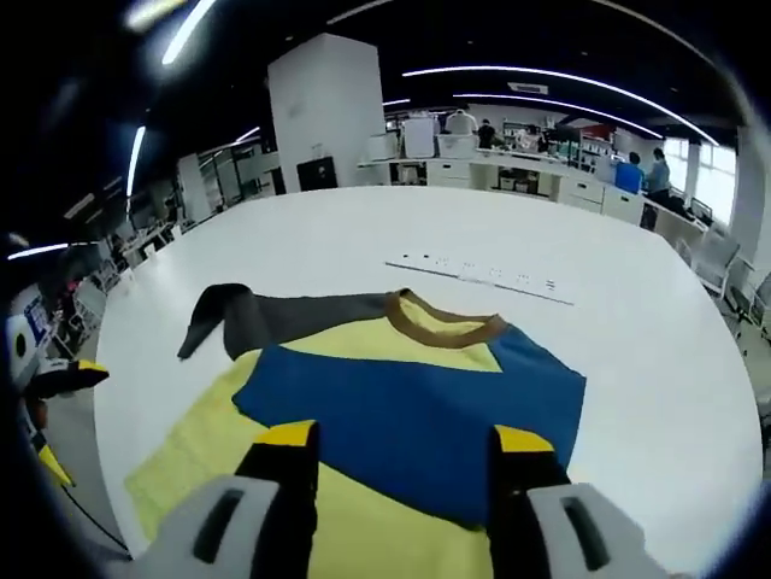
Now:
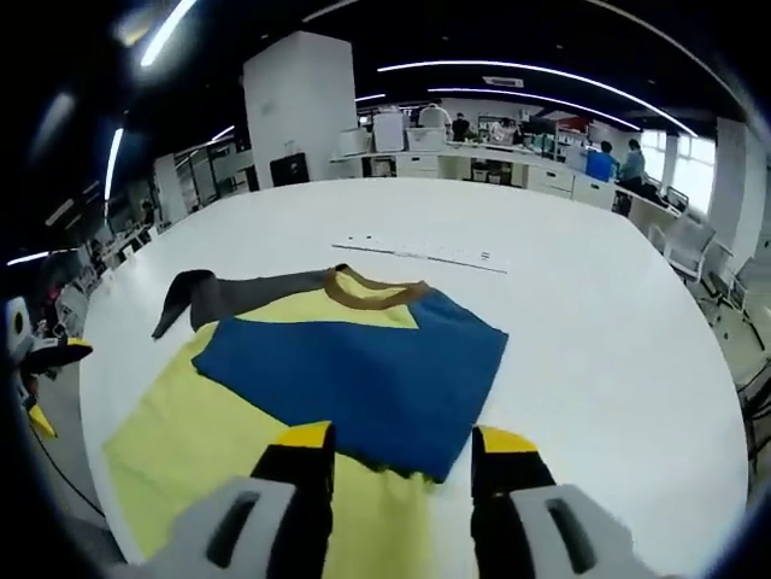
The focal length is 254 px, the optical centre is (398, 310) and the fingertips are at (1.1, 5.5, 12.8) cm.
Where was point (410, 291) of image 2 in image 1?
[487, 327]
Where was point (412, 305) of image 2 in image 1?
[492, 344]
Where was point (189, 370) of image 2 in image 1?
[229, 409]
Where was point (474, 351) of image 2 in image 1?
[554, 397]
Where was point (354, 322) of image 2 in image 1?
[432, 363]
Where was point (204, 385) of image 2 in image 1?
[247, 426]
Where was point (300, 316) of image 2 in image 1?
[364, 352]
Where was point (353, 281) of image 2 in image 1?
[421, 311]
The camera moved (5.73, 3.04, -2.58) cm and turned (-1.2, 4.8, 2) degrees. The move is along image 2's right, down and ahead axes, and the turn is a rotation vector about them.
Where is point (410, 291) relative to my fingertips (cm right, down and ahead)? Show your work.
Same point in image 1: (487, 327)
Lens distortion: too large to triangulate
Estimated depth ≈ 28.9 cm
Right of the camera = (x - centre x) · depth / focal length = (410 - 398) · 28.9 / 254 = 1.4 cm
Down from the camera = (y - centre y) · depth / focal length = (291 - 310) · 28.9 / 254 = -2.2 cm
Offset = (right, down, depth) - fingertips = (1.4, -2.2, 28.9) - (1.1, 5.5, 12.8) = (0.3, -7.7, 16.1) cm
Is that point where the fingertips would close? no
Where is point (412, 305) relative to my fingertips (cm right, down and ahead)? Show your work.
Same point in image 1: (492, 344)
Lens distortion: too large to triangulate
Estimated depth ≈ 27.2 cm
Right of the camera = (x - centre x) · depth / focal length = (412 - 398) · 27.2 / 254 = 1.5 cm
Down from the camera = (y - centre y) · depth / focal length = (305 - 310) · 27.2 / 254 = -0.5 cm
Offset = (right, down, depth) - fingertips = (1.5, -0.5, 27.2) - (1.1, 5.5, 12.8) = (0.4, -6.0, 14.4) cm
Is that point where the fingertips would close? no
